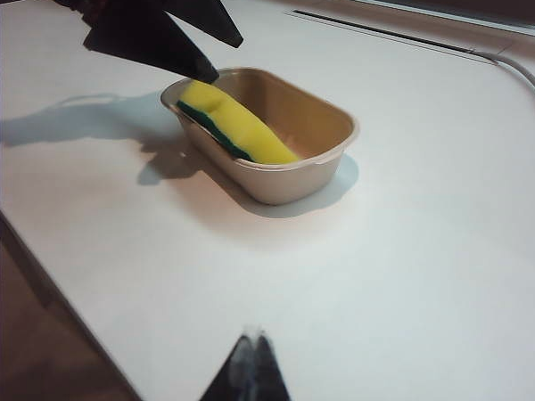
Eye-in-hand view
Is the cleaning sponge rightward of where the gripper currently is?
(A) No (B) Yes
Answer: A
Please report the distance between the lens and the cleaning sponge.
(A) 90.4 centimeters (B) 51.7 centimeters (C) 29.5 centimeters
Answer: C
